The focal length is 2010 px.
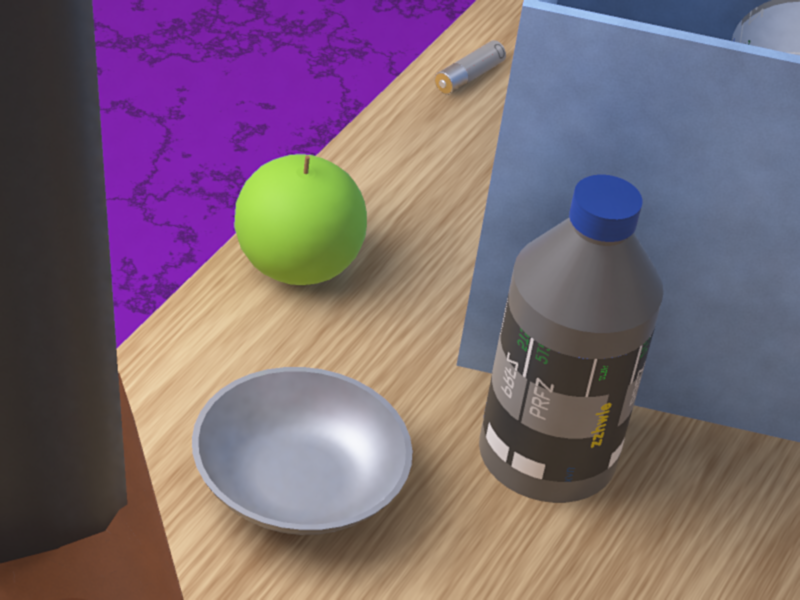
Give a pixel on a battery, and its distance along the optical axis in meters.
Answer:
(470,67), 1.182 meters

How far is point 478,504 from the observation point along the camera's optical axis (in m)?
0.948

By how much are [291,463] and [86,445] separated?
35.5 centimetres

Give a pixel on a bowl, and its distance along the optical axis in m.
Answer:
[301, 450], 0.955 m

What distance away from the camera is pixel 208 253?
235.4cm

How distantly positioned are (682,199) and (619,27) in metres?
0.096

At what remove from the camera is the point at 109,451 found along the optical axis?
61.6 cm

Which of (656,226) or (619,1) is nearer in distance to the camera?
(656,226)

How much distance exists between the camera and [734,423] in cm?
100.3

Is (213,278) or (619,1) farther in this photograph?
(619,1)

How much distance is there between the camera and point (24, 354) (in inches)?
21.78

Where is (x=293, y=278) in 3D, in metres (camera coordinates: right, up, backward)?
(-0.054, 0.011, -1.020)

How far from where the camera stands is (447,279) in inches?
41.80

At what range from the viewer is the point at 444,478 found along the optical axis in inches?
37.70

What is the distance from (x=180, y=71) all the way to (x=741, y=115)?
1.791 m

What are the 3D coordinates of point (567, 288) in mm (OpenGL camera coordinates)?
(73, 5, -877)

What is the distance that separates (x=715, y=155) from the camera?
0.898m

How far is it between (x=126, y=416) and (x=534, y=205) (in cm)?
30.2

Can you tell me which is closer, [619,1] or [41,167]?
[41,167]
